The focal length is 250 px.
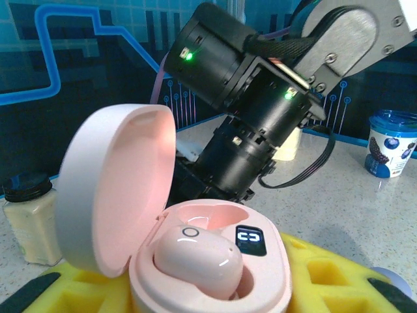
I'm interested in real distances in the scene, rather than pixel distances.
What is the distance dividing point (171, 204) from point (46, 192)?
15.3 cm

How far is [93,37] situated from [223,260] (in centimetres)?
56.8

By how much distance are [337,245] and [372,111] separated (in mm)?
462

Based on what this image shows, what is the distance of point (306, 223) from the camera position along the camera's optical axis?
36.5 centimetres

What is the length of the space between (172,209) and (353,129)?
72.6 centimetres

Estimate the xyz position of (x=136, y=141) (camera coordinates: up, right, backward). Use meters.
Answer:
(0.004, -0.020, -0.073)

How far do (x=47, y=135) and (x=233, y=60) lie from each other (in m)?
0.44

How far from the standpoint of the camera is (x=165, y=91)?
68.3 centimetres

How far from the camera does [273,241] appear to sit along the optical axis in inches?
2.81

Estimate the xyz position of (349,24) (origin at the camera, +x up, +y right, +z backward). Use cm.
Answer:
(8.1, 8.8, -15.6)

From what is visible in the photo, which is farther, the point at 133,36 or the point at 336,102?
the point at 336,102

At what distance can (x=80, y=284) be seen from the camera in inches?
2.23

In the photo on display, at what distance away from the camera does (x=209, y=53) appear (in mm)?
193

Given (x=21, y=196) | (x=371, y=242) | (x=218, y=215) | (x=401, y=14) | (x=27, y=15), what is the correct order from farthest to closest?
(x=27, y=15)
(x=371, y=242)
(x=21, y=196)
(x=401, y=14)
(x=218, y=215)

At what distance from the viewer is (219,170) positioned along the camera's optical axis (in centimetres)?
21.6

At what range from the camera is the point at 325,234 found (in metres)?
0.35

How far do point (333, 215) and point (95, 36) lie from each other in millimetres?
547

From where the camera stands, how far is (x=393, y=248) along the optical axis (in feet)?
1.05

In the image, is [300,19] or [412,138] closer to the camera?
[300,19]

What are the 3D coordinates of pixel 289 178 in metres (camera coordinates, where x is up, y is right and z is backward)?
(-0.042, 0.154, -0.481)

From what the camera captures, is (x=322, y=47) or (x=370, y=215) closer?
(x=322, y=47)

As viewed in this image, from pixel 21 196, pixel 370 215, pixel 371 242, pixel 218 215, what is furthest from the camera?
pixel 370 215

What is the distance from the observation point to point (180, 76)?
204 mm
